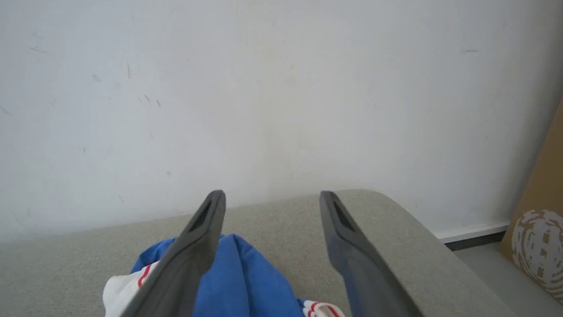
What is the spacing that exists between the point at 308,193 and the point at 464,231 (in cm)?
50.7

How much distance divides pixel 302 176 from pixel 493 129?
0.47 meters

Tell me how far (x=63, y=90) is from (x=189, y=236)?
54.3cm

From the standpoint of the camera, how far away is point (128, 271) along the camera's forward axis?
319 millimetres

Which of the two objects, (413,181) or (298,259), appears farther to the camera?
(413,181)

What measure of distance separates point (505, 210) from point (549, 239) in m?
0.14

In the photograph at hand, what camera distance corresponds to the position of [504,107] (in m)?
0.58

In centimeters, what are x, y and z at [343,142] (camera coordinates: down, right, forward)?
(-3.5, 13.5, 56.1)

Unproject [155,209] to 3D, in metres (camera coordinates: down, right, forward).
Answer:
(0.119, -0.295, 0.568)

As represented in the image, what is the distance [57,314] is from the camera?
262mm

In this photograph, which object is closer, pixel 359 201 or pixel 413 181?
pixel 359 201

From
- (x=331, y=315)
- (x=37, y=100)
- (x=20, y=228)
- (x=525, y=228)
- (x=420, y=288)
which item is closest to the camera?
(x=331, y=315)

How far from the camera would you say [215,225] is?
0.299 feet

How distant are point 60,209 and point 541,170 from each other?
3.708 feet

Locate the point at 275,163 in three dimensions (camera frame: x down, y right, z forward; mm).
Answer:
(10, -15, 559)

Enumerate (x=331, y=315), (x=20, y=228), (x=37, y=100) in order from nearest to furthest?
1. (x=331, y=315)
2. (x=37, y=100)
3. (x=20, y=228)

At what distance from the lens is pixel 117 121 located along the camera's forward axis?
477mm

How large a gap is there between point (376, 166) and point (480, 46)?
12.53 inches

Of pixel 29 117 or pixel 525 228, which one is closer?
pixel 29 117

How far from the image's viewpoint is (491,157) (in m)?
0.63

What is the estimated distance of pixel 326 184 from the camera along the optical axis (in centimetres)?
59.9

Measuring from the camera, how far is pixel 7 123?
1.476 feet

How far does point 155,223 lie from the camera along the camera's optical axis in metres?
0.43
